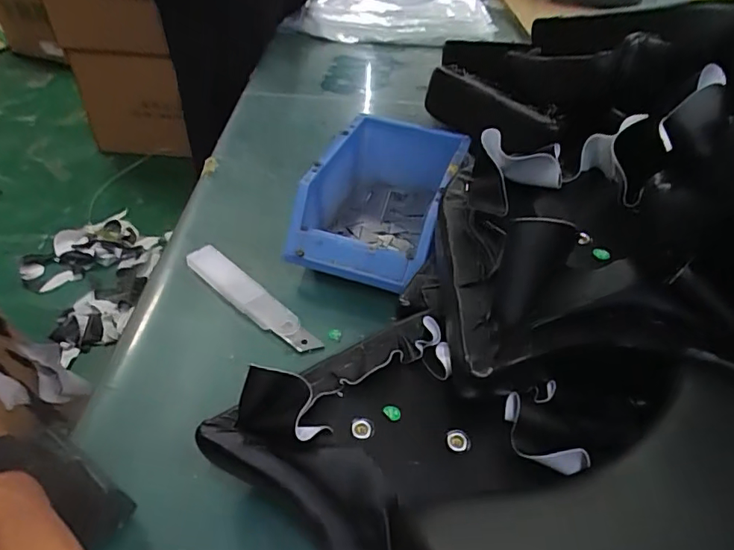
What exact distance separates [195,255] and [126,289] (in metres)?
1.102

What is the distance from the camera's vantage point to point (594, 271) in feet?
0.993

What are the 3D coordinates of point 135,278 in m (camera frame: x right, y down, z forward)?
(-0.639, 0.009, 1.437)

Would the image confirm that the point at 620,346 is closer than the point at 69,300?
Yes

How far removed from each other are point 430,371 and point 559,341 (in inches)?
3.22

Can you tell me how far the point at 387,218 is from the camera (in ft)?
1.685

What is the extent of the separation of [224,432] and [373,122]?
337mm

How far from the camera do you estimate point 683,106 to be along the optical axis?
0.873 ft

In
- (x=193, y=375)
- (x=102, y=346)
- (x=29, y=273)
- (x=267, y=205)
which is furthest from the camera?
(x=29, y=273)

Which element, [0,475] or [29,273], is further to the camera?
[29,273]

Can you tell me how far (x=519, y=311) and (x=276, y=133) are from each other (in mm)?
465

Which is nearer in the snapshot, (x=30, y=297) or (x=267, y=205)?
(x=267, y=205)

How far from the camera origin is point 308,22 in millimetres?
851

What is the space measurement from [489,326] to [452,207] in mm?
110

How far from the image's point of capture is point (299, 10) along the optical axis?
87.7cm

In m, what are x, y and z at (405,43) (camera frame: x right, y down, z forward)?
(0.063, -0.377, 0.848)

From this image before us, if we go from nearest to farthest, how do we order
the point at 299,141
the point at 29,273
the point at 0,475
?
the point at 0,475 → the point at 299,141 → the point at 29,273

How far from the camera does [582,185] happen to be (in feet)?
1.276

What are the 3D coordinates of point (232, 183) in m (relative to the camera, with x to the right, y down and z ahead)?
(-0.145, -0.098, 0.560)

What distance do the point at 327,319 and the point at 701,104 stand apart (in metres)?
0.290

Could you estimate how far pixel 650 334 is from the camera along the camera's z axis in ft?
0.890

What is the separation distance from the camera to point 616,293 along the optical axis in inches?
11.00

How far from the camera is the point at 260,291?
1.402 feet
